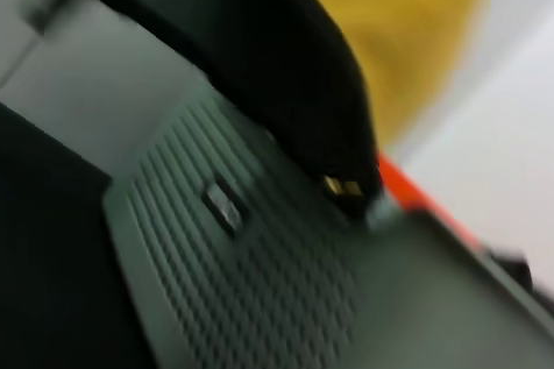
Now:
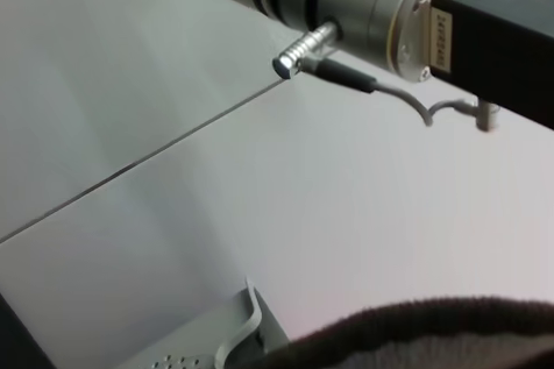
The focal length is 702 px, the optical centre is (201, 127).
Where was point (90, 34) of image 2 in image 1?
out of view
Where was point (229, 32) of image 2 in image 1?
out of view
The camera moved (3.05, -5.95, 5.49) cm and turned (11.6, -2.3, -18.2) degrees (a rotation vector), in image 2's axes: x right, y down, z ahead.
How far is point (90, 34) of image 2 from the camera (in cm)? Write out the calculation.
In image 1: out of view, so can't triangulate
Estimated depth ≈ 49.7 cm
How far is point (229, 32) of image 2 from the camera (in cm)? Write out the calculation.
In image 1: out of view, so can't triangulate
Estimated depth ≈ 50.7 cm
